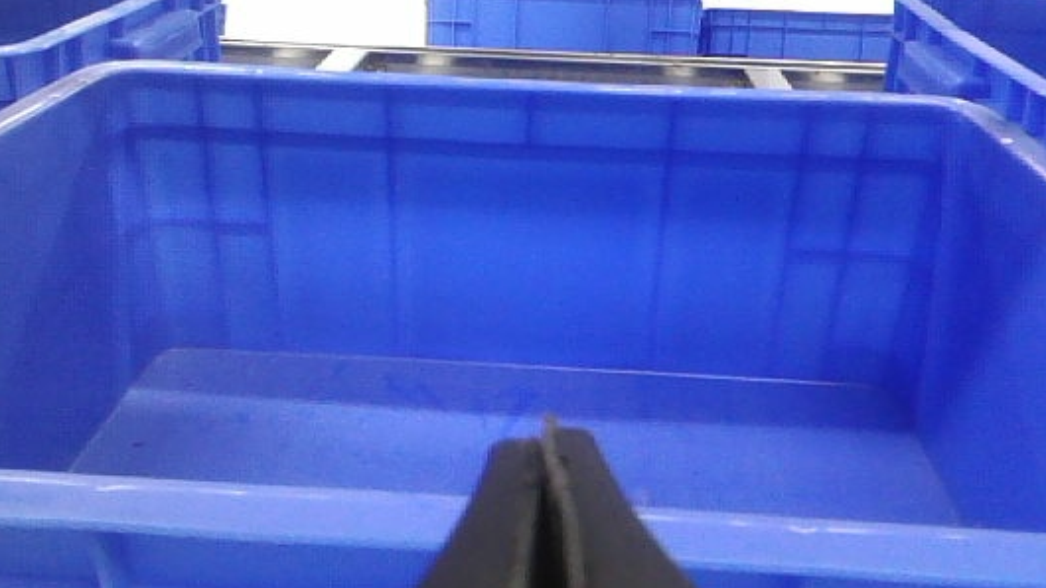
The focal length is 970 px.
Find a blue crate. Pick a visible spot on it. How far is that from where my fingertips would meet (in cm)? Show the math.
Where the fingertips would meet: at (550, 508), depth ≈ 11.7 cm
Blue crate: at (476, 6), depth ≈ 150.5 cm
Forward = object depth − fingertip depth = 150.5 − 11.7 = 138.8 cm
Right of the fingertips ≈ -7.8 cm
Down from the fingertips ≈ -39.6 cm
Total distance = √(forward² + right² + down²) = √(138.8² + (-7.8)² + (-39.6)²) = 144.5 cm
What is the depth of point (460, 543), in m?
0.089
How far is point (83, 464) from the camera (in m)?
0.446
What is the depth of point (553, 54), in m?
1.165
